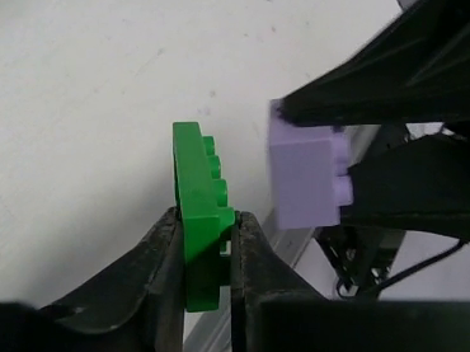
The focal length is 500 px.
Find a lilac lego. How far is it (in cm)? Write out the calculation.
Pixel: (310, 156)
Opposite edges: (269, 165), (349, 161)
Size in the image = sqrt((349 - 269)**2 + (165 - 161)**2) = 80 px
True size ~ 2.5 cm
Distance from the camera = focal length * true size / size in the image = 500 * 2.5 / 80 = 15.6 cm
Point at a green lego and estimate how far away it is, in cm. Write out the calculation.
Pixel: (201, 188)
Opposite edges: (182, 217), (234, 212)
Size in the image = sqrt((234 - 182)**2 + (217 - 212)**2) = 52 px
True size ~ 1.3 cm
Distance from the camera = focal length * true size / size in the image = 500 * 1.3 / 52 = 12.5 cm
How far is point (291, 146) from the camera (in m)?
0.146
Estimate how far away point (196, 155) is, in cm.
15.2
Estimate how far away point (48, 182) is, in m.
0.287
